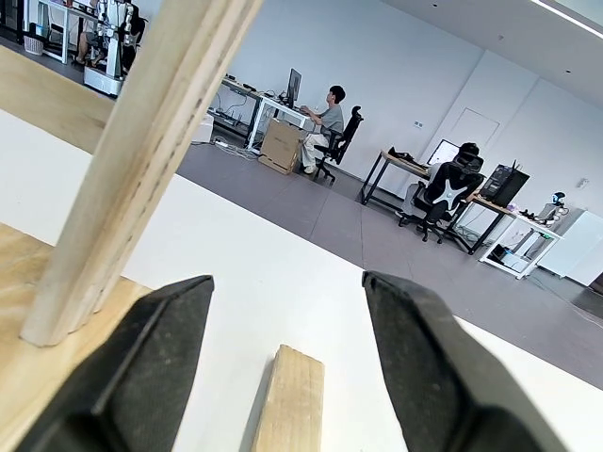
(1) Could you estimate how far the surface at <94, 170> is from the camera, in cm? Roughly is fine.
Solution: 12 centimetres
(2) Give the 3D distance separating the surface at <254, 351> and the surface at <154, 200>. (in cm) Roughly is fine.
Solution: 14 centimetres
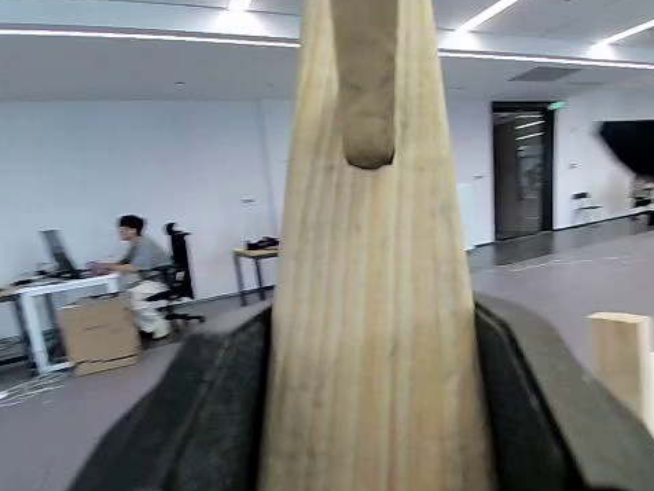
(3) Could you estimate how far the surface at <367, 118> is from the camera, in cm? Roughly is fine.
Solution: 8 centimetres
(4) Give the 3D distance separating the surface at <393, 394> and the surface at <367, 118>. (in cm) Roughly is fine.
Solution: 5 centimetres
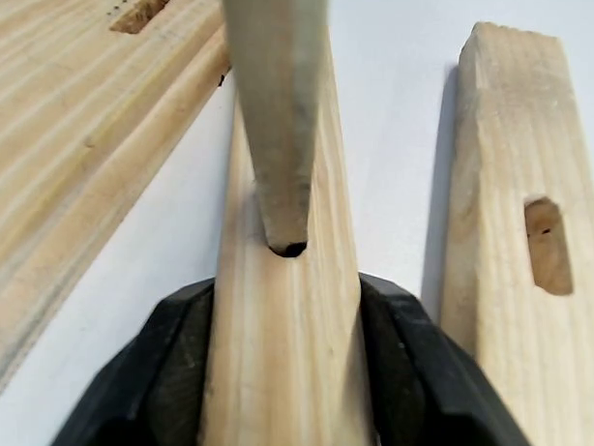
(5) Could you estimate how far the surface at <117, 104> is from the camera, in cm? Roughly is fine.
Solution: 12 centimetres
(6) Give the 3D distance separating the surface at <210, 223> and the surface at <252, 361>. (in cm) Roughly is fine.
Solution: 6 centimetres
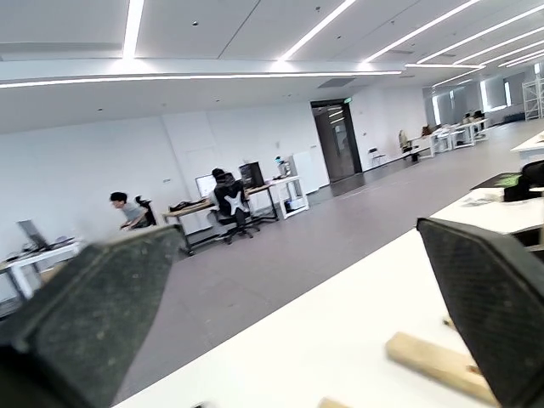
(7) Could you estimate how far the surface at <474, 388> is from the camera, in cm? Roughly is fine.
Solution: 26 centimetres
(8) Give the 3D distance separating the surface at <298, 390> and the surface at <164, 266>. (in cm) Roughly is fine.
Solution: 33 centimetres
